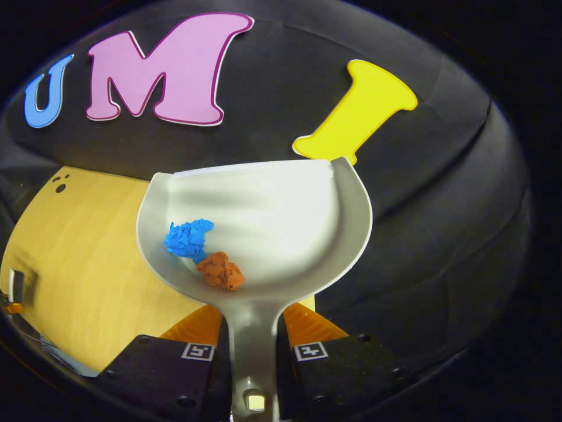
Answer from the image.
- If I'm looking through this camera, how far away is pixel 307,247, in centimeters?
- Approximately 16.0cm.
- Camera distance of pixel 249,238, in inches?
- Looks like 6.5in.
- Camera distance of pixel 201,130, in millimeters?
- 320mm, roughly.
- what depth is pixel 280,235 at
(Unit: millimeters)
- Maybe 166mm.
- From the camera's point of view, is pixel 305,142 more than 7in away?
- Yes.
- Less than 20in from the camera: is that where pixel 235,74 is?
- Yes.
